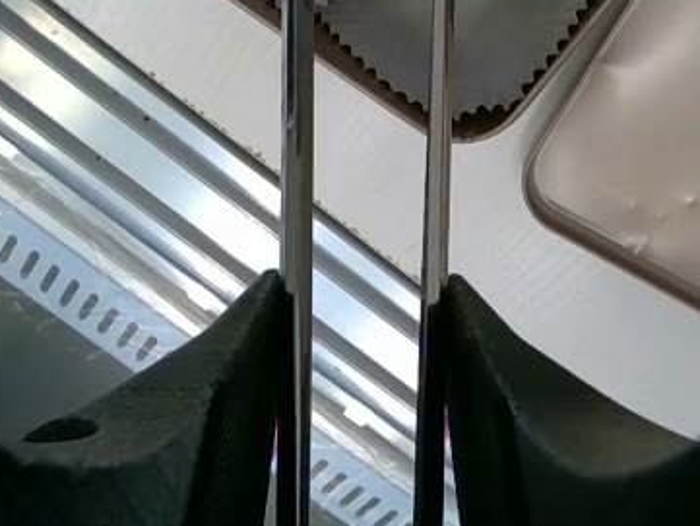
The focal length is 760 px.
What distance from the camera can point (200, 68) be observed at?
0.290 meters

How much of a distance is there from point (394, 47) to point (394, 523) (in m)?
0.241

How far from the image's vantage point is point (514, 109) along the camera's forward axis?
0.709ft

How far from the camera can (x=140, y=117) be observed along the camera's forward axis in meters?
0.306

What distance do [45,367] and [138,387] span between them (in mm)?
312

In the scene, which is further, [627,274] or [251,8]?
[627,274]

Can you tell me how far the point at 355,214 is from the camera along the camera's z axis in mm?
306

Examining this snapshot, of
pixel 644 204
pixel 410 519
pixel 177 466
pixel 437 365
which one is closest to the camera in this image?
pixel 177 466

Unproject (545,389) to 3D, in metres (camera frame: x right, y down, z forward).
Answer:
(0.024, 0.015, 0.093)

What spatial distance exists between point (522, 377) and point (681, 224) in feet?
0.677

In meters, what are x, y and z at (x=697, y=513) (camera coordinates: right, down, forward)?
(0.019, 0.013, 0.041)

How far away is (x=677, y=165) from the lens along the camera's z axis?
0.264 meters

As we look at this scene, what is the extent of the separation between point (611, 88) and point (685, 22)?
32 millimetres

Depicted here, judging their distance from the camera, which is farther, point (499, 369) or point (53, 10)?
point (53, 10)

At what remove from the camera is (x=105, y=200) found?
328 mm

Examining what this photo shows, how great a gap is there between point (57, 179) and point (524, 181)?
7.76 inches

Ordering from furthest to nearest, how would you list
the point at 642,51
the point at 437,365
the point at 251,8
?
the point at 642,51 → the point at 251,8 → the point at 437,365

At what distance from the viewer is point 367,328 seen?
331mm

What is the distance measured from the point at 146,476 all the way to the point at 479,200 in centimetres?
23.8

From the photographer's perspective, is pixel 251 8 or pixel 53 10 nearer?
pixel 251 8

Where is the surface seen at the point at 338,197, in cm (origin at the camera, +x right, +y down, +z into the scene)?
(-0.4, -2.7, 30.4)

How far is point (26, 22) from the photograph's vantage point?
0.972 ft

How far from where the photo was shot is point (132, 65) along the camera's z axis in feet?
0.972
